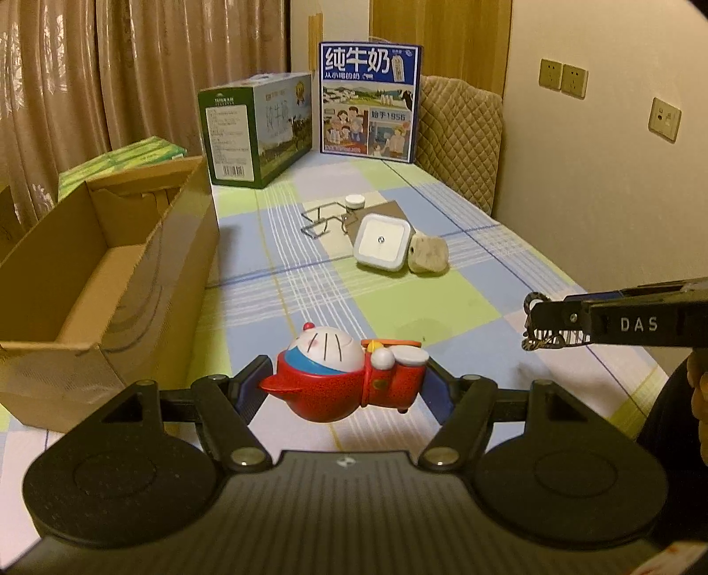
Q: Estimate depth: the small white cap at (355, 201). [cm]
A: 49.8 cm.
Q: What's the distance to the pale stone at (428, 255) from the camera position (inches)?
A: 15.5 in.
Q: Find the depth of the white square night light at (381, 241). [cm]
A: 40.3 cm.
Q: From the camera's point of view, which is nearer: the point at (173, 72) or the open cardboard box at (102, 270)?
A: The open cardboard box at (102, 270).
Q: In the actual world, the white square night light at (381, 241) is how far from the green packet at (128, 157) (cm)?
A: 53.0 cm.
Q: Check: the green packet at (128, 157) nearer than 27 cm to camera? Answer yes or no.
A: No.
